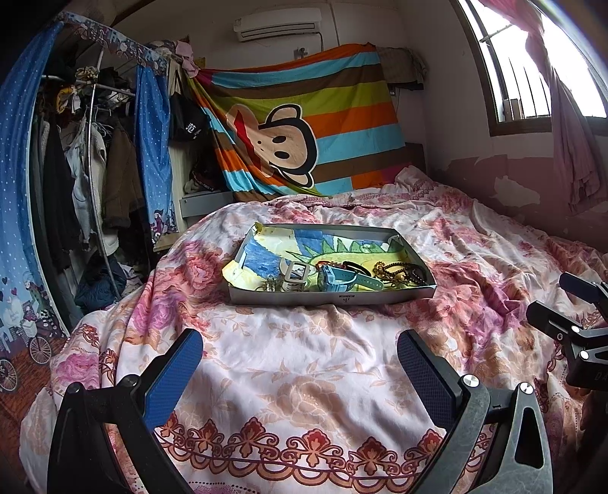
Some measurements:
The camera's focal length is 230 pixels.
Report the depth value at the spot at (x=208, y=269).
18.7 in.
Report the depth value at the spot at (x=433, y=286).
13.3 in.
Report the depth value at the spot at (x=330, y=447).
5.2 in.
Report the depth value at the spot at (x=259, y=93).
53.7 in.
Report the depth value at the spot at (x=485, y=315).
10.7 in.
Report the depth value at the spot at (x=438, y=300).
12.6 in.
